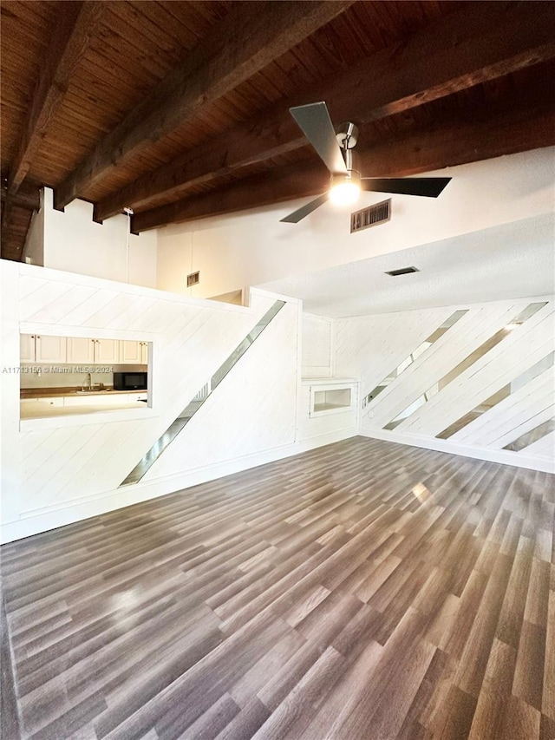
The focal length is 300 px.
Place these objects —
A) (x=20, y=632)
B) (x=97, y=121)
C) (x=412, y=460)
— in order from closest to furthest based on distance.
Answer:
(x=20, y=632)
(x=97, y=121)
(x=412, y=460)

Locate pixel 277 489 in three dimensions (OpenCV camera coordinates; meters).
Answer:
(0.01, 1.41, 3.55)

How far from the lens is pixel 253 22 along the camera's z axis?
64.2 inches

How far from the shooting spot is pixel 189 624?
5.63ft

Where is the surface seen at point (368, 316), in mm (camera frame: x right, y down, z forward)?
(1896, -1114, 6230)

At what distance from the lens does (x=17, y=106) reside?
2641 millimetres

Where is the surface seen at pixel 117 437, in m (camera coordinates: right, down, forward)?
(-1.62, 0.69, 3.05)

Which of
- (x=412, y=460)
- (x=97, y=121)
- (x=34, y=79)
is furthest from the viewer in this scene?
(x=412, y=460)

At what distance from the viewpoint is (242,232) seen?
4.22 metres

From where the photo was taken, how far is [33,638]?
1.61 m

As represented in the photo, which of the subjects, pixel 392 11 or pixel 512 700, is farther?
pixel 392 11

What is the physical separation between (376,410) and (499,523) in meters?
3.30

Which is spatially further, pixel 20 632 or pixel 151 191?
pixel 151 191

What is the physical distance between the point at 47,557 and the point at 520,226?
4449 mm

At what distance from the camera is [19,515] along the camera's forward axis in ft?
8.25

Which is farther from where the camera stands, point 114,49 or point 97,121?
point 97,121

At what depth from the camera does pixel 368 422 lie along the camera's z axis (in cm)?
629

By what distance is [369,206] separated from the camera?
301 cm

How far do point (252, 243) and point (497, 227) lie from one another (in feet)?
9.05

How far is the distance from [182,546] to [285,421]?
259 centimetres

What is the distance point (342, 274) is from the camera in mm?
3568

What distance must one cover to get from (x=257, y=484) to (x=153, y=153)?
393 cm

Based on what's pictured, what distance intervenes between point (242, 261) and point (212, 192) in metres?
0.94
